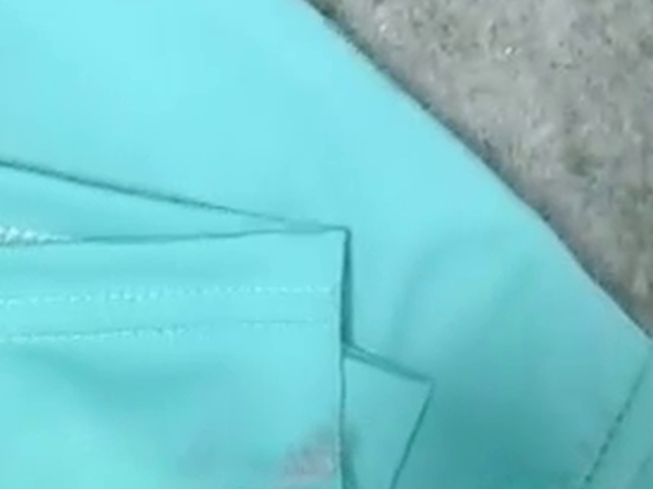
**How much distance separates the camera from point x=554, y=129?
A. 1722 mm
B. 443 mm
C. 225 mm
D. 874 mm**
C. 225 mm

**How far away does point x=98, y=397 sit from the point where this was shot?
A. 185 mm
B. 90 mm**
A. 185 mm

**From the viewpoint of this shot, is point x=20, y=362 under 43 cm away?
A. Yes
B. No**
A. Yes

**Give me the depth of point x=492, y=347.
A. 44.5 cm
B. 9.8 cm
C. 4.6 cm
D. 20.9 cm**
D. 20.9 cm

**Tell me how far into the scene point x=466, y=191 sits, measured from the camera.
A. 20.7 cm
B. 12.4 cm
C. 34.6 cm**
A. 20.7 cm

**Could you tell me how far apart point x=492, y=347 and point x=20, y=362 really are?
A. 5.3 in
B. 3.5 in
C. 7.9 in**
B. 3.5 in

